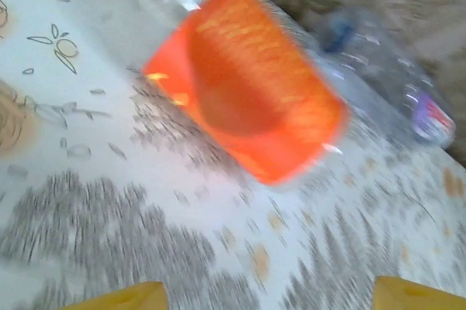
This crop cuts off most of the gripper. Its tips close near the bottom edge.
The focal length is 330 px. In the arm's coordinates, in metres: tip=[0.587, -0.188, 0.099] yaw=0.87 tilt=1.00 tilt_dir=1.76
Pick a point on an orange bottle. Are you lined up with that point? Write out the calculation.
Orange bottle: at (245, 105)
Spot straight below the gripper: (148, 284)
Error right in the picture ≈ 0.011 m
Error up in the picture ≈ 0.071 m
Picture right, in the arm's axes = (cos(yaw), sin(yaw)) = (cos(0.87), sin(0.87)) = (0.645, 0.764)
Picture up, in the arm's axes = (-sin(yaw), cos(yaw)) = (-0.764, 0.645)
Move = error right × picture right + error up × picture up = 0.011 × (0.645, 0.764) + 0.071 × (-0.764, 0.645) = (-0.047, 0.054) m
Goal = tip + move = (0.587, -0.188) + (-0.047, 0.054) = (0.540, -0.134) m
Length of the move = √((-0.047)² + 0.054²) = 0.072 m
Lined up (within 0.02 m)? 0.072 ≥ 0.02, so no
